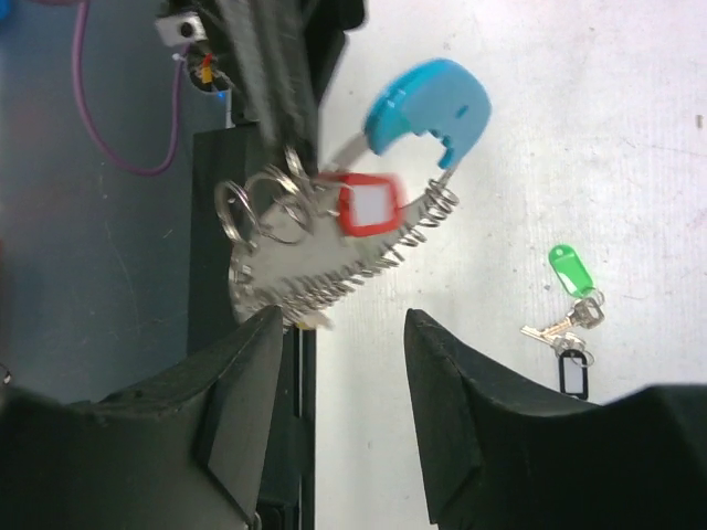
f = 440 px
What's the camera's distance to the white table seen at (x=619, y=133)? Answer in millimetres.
380 millimetres
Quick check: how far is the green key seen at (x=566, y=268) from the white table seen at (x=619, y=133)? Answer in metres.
0.129 metres
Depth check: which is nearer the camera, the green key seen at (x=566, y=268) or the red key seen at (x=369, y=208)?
The red key
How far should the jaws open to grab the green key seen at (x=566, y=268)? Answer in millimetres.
23 millimetres
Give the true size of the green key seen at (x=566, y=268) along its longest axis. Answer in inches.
2.0 inches
